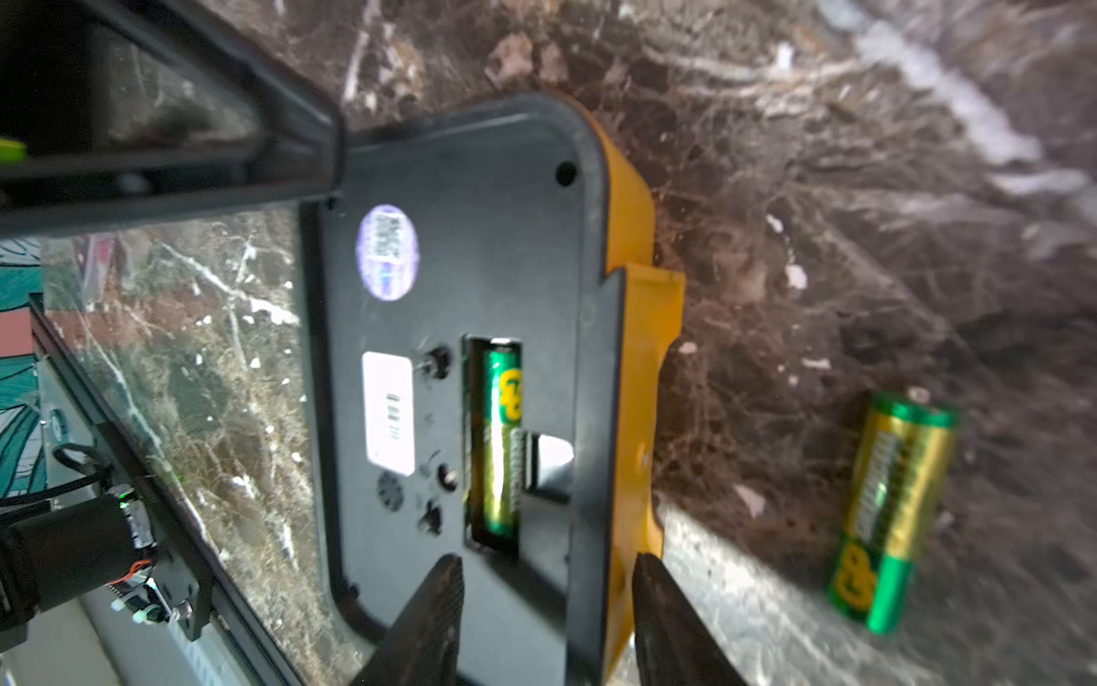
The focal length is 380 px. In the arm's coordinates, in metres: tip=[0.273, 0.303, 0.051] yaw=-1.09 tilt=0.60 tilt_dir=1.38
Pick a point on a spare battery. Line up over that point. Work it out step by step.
Spare battery: at (891, 511)
Going straight down, the gripper lands at: (546, 572)
Error right in the picture ~ 0.069 m
Error up in the picture ~ 0.023 m
Picture right, in the arm's axes = (cos(yaw), sin(yaw)) = (cos(-1.09), sin(-1.09)) = (0.462, -0.887)
Picture up, in the arm's axes = (-sin(yaw), cos(yaw)) = (0.887, 0.462)
Move = error right * picture right + error up * picture up = 0.069 * (0.462, -0.887) + 0.023 * (0.887, 0.462) = (0.052, -0.051) m
Target = tip + move = (0.273, 0.303) + (0.052, -0.051) = (0.325, 0.252) m
Distance to move = sqrt(0.052**2 + (-0.051)**2) = 0.073 m
Lined up before moving (within 0.02 m)? 0.073 >= 0.02, so no
